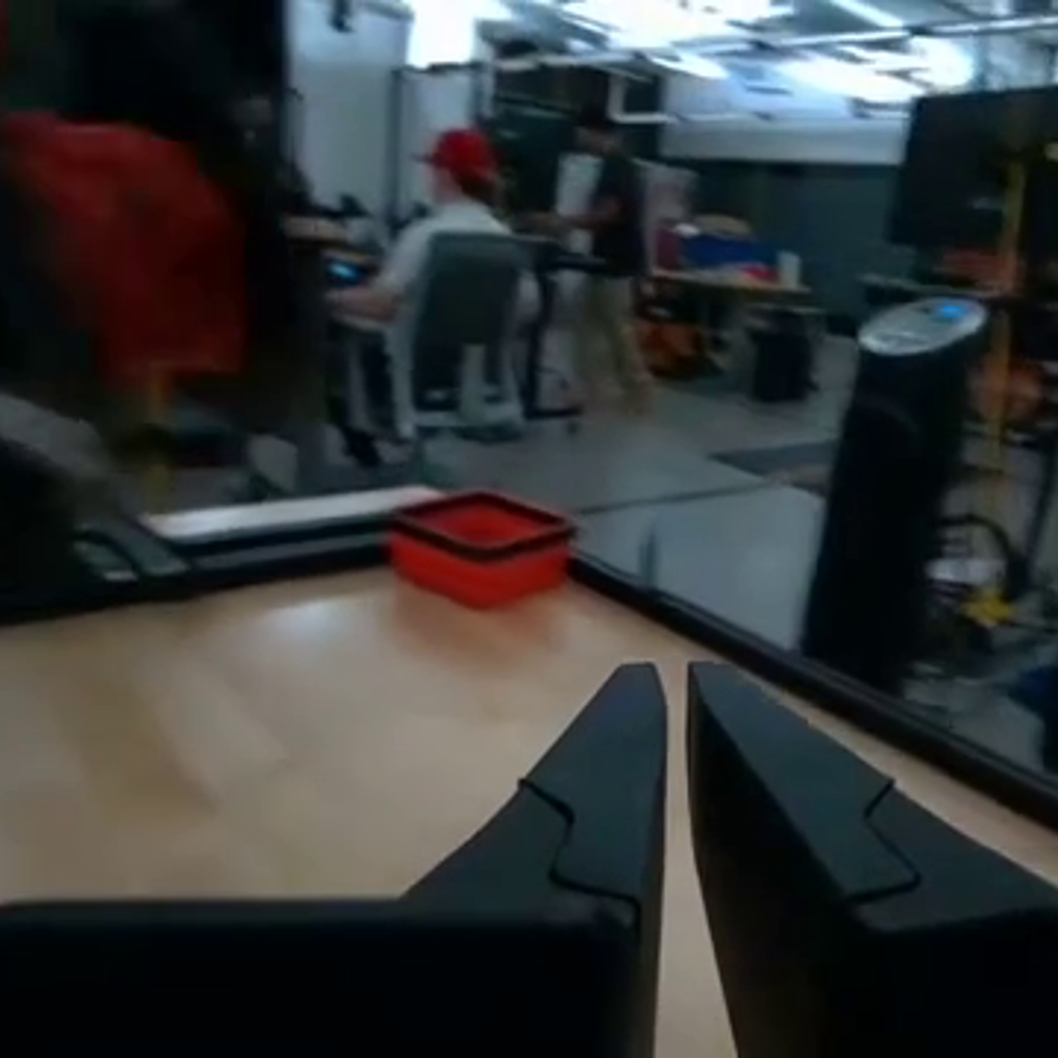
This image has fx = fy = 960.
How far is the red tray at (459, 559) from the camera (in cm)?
73.1
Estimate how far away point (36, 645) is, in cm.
57.2
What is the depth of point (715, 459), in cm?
466.2
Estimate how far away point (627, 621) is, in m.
0.704
